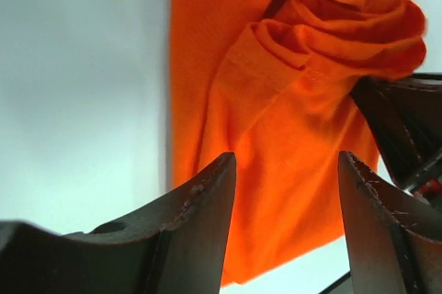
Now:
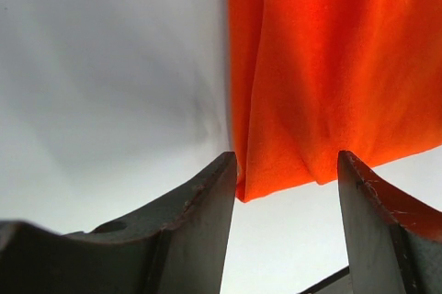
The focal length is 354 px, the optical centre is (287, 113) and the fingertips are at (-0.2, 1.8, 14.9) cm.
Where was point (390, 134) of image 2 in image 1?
[289, 241]
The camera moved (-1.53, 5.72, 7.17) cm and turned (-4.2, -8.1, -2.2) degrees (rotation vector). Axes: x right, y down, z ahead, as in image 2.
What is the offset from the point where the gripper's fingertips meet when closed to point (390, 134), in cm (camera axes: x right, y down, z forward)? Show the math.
Match in image 1: (289, 241)
Lens distortion: small
Without the rotation = (289, 241) rotated by (4.2, 8.1, 2.2) degrees = (334, 214)
Disparity in y = 214 - 134 = 80 px
Pixels from centre = 214 - 113 = 101 px
Depth = (focal length × move down - pixels from centre × move ahead) / disparity = (354 × 5.72 - 101 × 7.17) / 80 = (2024.88 - 724.17) / 80 = 1300.71 / 80 = 16.3 cm
Right of the camera = (x - centre x) × depth / focal length = (390 - 287) × 16.3 / 354 = 4.7 cm
Down from the camera = (y - centre y) × depth / focal length = (134 - 113) × 16.3 / 354 = 1.0 cm
Offset = (right, down, depth) - fingertips = (4.7, 1.0, 16.3) - (-0.2, 1.8, 14.9) = (4.9, -0.8, 1.4) cm
Between the fingers? maybe
